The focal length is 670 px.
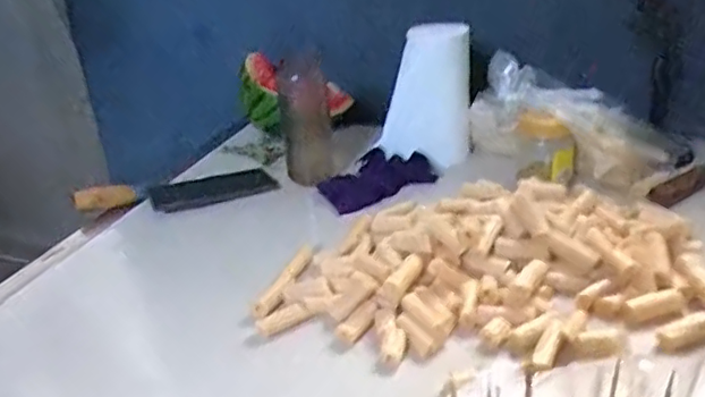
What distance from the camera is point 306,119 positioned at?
94.8 cm

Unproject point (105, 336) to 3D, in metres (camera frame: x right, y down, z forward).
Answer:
(-0.355, 0.198, 0.967)

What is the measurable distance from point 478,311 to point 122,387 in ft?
2.028

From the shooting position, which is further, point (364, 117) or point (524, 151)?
point (364, 117)

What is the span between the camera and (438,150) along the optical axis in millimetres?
1013

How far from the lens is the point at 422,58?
95.8 cm

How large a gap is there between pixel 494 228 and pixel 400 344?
17.6cm

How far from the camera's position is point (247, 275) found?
3.445 feet

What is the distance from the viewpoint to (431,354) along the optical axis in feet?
2.042

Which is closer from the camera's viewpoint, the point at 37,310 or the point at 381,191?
the point at 37,310

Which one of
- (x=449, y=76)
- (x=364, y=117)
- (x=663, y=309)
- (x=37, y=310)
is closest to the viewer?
(x=663, y=309)

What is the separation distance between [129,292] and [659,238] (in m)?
0.695

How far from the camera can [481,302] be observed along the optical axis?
67.5 centimetres

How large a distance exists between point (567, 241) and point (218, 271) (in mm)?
537

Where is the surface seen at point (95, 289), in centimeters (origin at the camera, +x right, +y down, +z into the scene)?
(-34.9, 12.4, 91.4)

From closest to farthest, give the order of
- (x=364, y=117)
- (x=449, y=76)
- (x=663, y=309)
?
(x=663, y=309), (x=449, y=76), (x=364, y=117)

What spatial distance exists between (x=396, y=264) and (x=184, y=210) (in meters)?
0.385

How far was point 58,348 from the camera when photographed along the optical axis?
0.923m

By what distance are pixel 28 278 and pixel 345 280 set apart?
0.409 metres

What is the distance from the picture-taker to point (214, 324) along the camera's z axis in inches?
42.01

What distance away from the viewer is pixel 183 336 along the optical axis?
1.036m

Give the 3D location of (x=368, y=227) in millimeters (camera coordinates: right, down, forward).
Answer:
(20, 35, 816)
